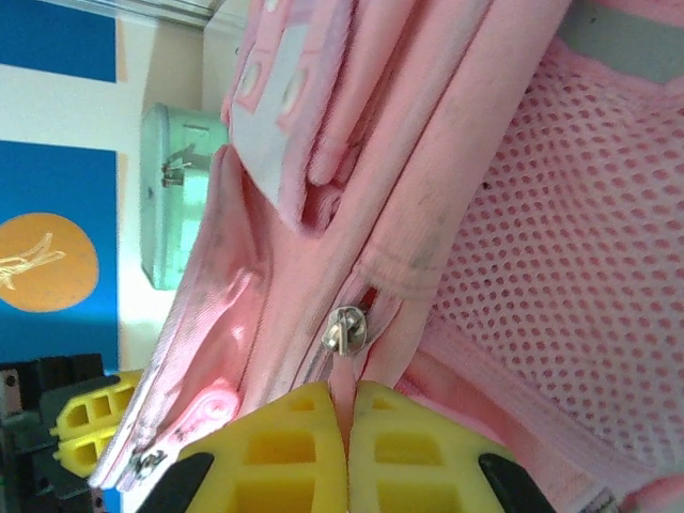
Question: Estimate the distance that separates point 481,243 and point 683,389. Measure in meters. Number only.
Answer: 0.051

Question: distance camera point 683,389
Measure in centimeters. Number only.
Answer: 8.5

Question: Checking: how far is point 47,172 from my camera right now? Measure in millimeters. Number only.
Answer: 649

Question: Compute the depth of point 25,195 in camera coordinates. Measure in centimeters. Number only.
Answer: 64.0

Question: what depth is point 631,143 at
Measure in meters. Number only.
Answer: 0.086

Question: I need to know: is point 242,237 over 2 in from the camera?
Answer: yes

